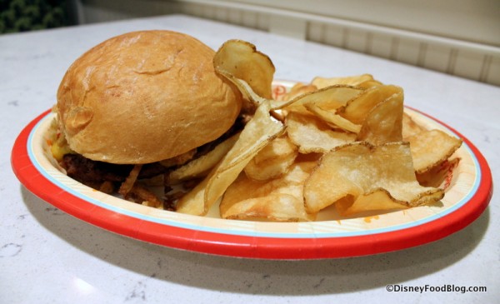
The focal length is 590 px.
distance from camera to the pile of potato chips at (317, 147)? Around 36.5 centimeters.
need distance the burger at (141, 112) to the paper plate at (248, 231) Close to 11.2 centimeters.
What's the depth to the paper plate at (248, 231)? That's 30.5 centimeters.
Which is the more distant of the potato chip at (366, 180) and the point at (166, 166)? The point at (166, 166) lies farther out.
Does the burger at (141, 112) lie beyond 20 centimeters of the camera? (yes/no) Yes
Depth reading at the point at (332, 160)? Its depth is about 34.4 centimeters.
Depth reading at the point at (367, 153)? Looks like 34.8 centimeters.
